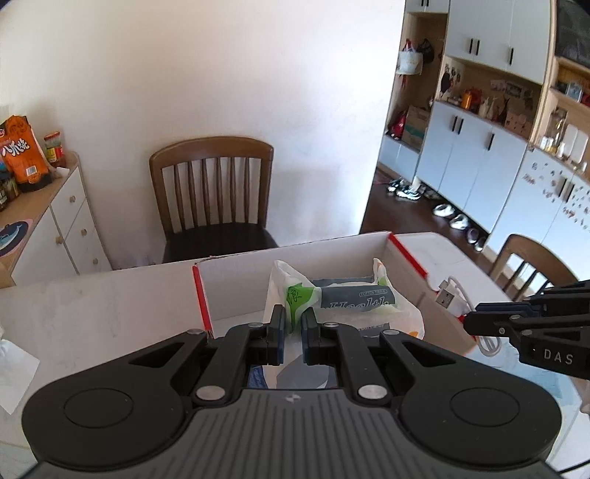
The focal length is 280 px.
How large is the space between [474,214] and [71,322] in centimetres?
252.0

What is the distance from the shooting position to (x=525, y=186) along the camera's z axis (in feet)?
4.712

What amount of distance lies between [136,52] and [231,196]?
0.685 meters

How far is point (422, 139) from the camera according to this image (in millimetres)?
2331

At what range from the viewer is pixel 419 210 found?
2403 millimetres

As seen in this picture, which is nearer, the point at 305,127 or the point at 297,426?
the point at 297,426

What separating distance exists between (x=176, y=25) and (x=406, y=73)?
8.369 ft

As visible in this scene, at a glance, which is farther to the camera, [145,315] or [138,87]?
[138,87]

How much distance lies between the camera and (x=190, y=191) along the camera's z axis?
1.005 meters

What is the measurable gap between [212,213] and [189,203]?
0.108 meters

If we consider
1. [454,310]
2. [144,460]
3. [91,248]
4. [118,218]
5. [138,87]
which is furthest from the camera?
[118,218]

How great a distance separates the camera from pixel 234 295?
0.358 meters

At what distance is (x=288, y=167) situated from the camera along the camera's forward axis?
1.137m

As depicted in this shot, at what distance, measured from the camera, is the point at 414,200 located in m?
2.509

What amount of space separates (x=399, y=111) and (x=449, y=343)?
292.0 centimetres

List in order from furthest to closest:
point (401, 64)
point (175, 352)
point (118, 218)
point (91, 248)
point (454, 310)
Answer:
point (401, 64), point (118, 218), point (91, 248), point (454, 310), point (175, 352)

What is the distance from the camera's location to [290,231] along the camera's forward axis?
136.1 centimetres

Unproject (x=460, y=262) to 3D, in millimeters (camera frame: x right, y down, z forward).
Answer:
(376, 39, 540)

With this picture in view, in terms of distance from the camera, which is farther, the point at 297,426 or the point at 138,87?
the point at 138,87

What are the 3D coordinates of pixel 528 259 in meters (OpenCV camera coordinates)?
(0.742, 0.045, 0.634)

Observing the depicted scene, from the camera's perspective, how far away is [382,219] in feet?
7.237

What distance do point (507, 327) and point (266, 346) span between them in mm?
155

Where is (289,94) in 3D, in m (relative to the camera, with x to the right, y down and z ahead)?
(-0.014, -0.572, 0.936)
